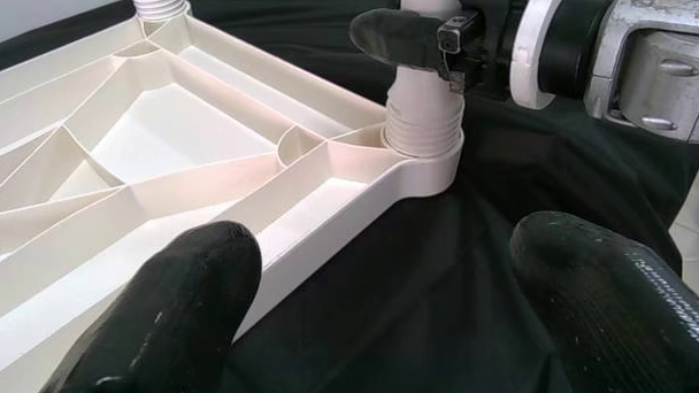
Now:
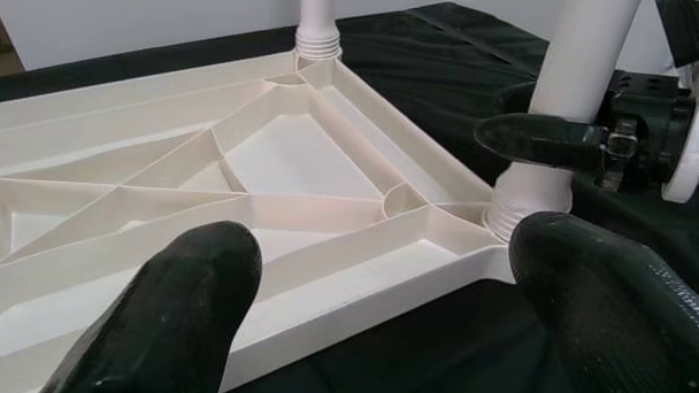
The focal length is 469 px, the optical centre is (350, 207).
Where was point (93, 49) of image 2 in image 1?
out of view
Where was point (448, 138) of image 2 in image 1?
[334, 77]
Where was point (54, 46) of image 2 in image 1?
out of view
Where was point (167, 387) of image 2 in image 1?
on the gripper
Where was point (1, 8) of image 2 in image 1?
out of view
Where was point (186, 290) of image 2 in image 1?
on the gripper
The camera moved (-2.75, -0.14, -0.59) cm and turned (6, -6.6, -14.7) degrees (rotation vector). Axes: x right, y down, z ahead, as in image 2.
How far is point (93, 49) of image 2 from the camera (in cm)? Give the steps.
In image 1: out of view, so can't triangulate
Depth ≈ 47.3 cm
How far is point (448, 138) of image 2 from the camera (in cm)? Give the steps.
In image 1: (334, 77)
Lens distortion: small
Without the rotation = (334, 77) rotated by (-6, 6.6, 14.7) degrees = (414, 134)
Shift in x = 414 − 448 = -34 px
Pixels from centre = 414 − 350 = 64 px
Depth = (focal length × move right − pixels from centre × move ahead) / shift = (469 × (-2.75) − 64 × (-0.59)) / (-34) = (-1289.75 − (-37.76)) / (-34) = -1251.99 / (-34) = 36.8 cm
